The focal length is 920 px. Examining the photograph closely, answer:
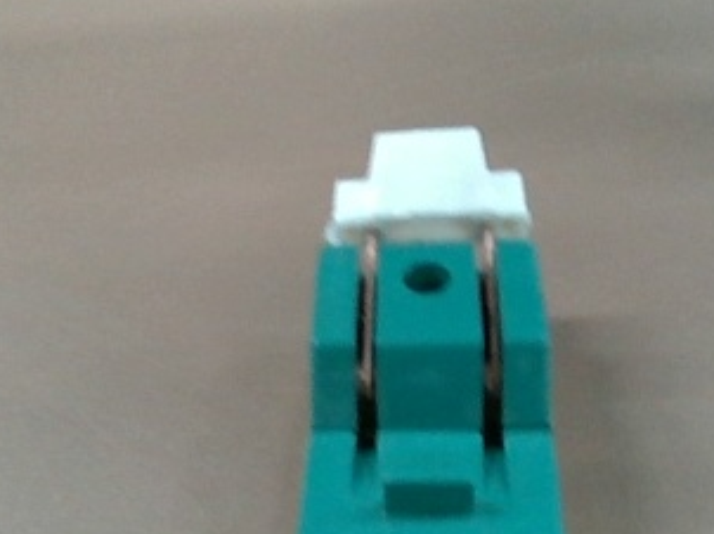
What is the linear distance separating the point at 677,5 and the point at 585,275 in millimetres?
160

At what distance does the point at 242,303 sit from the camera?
9.35 inches

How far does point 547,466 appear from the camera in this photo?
153mm

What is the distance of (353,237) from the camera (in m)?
0.182

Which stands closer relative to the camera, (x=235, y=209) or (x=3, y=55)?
(x=235, y=209)

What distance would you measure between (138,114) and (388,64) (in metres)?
0.088

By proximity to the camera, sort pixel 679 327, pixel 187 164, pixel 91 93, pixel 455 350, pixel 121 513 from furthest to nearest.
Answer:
pixel 91 93 → pixel 187 164 → pixel 679 327 → pixel 121 513 → pixel 455 350

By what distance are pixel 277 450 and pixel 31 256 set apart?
104mm

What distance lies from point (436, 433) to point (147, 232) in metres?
0.134

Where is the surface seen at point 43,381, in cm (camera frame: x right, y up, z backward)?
(-7.6, -2.8, -22.0)

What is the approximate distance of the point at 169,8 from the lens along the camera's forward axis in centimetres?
37.5

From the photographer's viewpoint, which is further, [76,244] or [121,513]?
[76,244]

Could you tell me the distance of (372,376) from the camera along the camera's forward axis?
0.163m

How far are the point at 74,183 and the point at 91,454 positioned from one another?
111 mm

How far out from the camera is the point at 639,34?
1.095ft

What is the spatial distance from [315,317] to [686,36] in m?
0.228

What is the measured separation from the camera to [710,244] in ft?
0.798

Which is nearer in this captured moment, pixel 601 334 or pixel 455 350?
pixel 455 350

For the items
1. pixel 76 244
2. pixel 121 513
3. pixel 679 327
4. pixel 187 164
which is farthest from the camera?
pixel 187 164

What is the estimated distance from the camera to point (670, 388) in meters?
0.206

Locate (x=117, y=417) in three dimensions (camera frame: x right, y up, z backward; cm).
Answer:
(-5.6, -3.5, -21.0)

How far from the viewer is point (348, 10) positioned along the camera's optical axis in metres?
0.363

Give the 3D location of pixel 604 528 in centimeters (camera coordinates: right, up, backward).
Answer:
(4.9, -5.2, -17.8)
